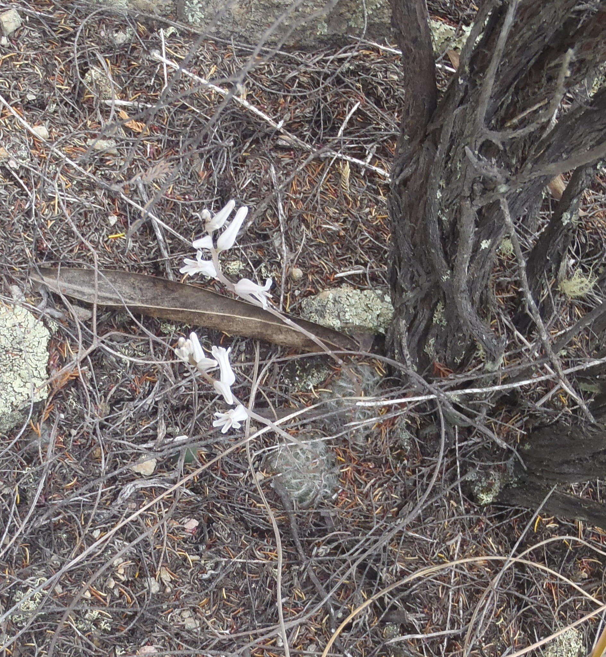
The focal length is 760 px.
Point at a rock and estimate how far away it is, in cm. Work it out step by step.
Pixel: (349, 309)
Endpoints: (301, 307), (393, 311)
Span in the image = √((393 − 301)² + (311 − 307)²) = 92 px
Actual span ≈ 4.5 cm
Depth = focal length × actual span / span in the image = 760 × 4.5 / 92 = 37.2 cm
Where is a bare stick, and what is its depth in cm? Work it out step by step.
Pixel: (268, 119)
Endpoints: (152, 54), (386, 178)
Span in the image = √((386 − 152)² + (178 − 54)²) = 265 px
Actual span ≈ 13.1 cm
Depth = focal length × actual span / span in the image = 760 × 13.1 / 265 = 37.6 cm
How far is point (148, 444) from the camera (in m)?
0.353
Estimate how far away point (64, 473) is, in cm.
34.5
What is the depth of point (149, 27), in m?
0.383
